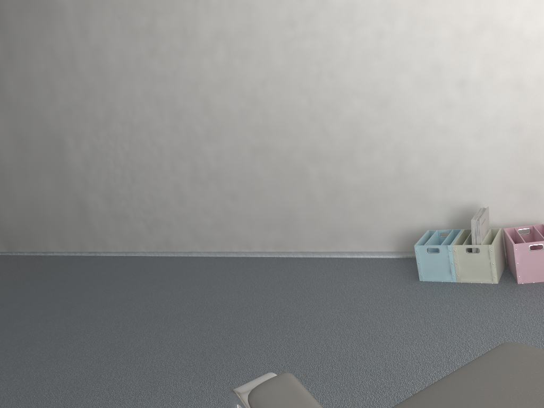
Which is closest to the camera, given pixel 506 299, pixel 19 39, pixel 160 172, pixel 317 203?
pixel 506 299

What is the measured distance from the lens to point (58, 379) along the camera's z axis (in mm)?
2218

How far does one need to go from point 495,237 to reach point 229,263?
1823 mm

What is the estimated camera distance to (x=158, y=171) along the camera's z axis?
3.80 meters

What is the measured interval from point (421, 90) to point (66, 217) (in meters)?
3.72

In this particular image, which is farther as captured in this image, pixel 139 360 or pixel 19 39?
pixel 19 39

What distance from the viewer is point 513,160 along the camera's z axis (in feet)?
7.67

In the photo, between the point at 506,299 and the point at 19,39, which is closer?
the point at 506,299

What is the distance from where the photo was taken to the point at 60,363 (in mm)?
2377

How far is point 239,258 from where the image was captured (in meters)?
3.49

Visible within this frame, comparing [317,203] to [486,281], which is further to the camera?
[317,203]

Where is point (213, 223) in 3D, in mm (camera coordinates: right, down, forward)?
(-451, 149, 3619)

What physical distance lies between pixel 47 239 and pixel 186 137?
252cm

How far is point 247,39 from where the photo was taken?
9.81 feet

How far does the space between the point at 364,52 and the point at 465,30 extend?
53 centimetres

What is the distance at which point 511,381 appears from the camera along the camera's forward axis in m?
0.69

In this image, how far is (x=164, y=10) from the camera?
3.30m

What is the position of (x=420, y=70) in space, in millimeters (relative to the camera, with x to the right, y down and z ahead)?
(776, -698, 2462)

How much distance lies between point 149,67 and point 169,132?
0.50 meters

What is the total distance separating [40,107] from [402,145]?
350 centimetres

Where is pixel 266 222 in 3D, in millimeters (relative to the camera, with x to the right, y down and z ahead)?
(-36, 129, 3323)

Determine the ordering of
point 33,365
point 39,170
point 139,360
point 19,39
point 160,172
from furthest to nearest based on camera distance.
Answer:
point 39,170
point 19,39
point 160,172
point 33,365
point 139,360

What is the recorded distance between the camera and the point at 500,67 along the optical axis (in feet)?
7.40
